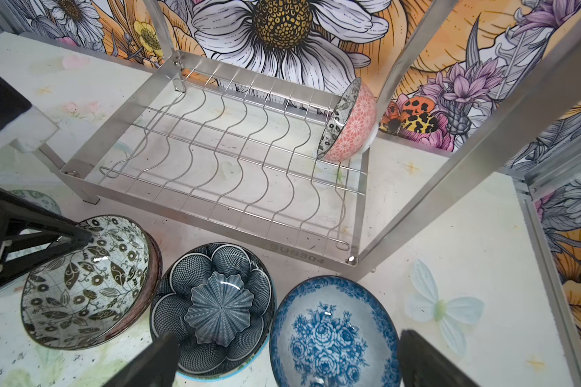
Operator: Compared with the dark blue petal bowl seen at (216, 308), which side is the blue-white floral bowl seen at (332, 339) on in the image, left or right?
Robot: right
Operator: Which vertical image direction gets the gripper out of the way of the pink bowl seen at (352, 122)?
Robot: down
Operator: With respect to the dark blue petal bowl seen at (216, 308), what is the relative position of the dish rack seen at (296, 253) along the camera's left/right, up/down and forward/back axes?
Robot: 0.092 m right, then 0.057 m up, then 0.006 m forward
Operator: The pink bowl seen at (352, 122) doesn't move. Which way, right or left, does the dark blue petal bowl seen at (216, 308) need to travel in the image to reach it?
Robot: right
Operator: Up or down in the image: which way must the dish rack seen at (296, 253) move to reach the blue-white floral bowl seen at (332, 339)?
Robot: down
